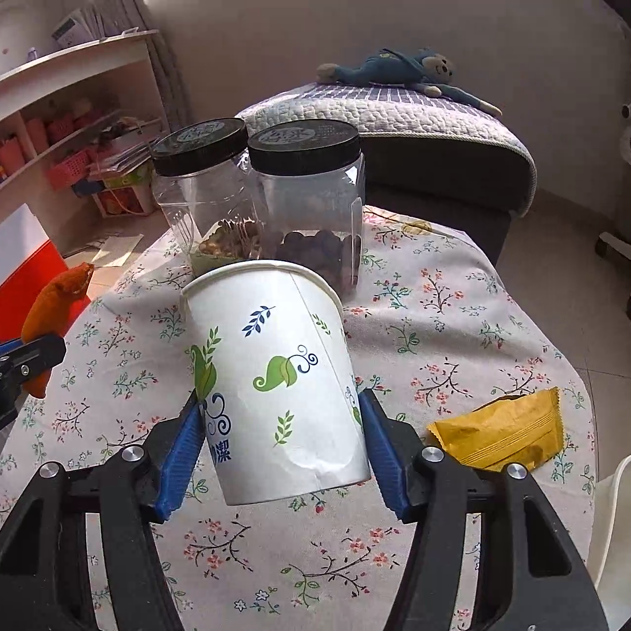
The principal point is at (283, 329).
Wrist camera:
Operator: Relative to the camera, what is the 3D location of the paper cup? Give three values in centimeters along the axes x forward, y right, z up.
Robot: 9.0, -0.3, -1.8
Operator: Tell me the x, y and z of the yellow wrapper as seen from the camera, in centimeters, with x forward, y right, z up.
Robot: 17.0, 16.5, -8.1
